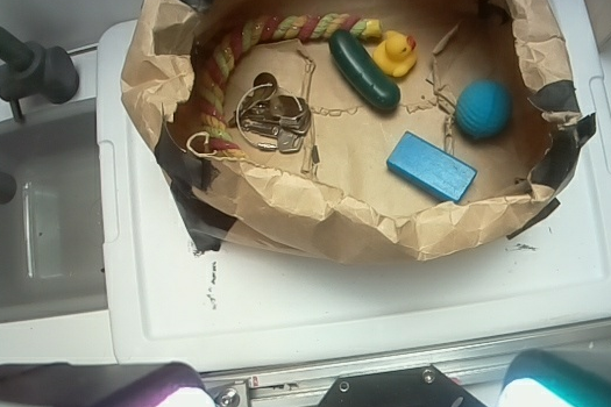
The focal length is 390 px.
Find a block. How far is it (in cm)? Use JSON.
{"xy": [431, 166], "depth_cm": 27.6}
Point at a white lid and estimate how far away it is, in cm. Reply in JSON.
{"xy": [341, 304], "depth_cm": 28.3}
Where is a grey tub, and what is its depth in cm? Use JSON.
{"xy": [49, 235], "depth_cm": 29.2}
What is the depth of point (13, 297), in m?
0.288
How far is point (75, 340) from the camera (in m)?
0.284
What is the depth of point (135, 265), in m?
0.287
